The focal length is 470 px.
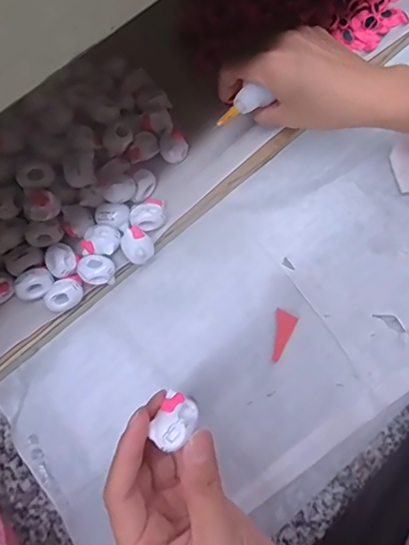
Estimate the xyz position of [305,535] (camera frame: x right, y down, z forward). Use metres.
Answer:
(0.066, 0.165, 0.325)

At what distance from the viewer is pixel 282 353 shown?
0.34 metres

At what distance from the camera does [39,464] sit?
357 mm

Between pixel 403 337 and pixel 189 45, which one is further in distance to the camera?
pixel 189 45

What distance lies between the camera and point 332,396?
0.33 metres

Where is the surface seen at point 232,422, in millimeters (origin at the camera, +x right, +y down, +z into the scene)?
(21, 98, 336)

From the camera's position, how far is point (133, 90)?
37.7cm

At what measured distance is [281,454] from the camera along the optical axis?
0.33 meters

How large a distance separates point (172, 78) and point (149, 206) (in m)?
0.12

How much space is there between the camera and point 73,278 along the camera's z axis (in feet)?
1.15

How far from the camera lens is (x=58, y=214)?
1.162 ft

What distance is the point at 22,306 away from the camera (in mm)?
364

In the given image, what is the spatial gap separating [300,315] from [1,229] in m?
0.23

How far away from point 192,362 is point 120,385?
53 millimetres

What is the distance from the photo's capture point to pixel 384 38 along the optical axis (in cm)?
35.7

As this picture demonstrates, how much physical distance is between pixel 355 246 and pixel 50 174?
23.2 centimetres

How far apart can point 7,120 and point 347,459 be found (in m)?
0.36

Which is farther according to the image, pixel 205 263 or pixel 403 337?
pixel 205 263

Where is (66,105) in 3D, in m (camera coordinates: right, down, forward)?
(-0.105, -0.129, 0.358)
